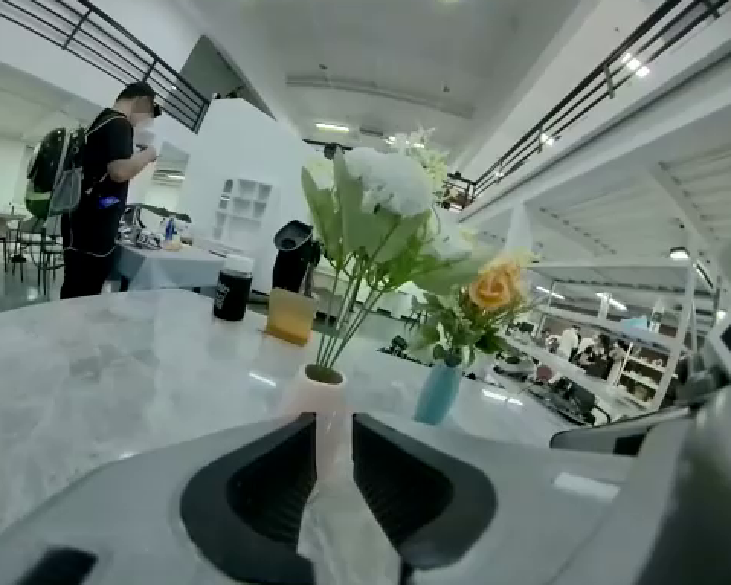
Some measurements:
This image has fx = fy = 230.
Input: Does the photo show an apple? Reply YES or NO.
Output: NO
Input: What is the distance between the surface at (133, 382) and the surface at (293, 119), measured point to point? Roughly is fine. Use a full sentence.
Output: Measured in 3D, the distance from the surface at (133, 382) to the surface at (293, 119) is 292 in.
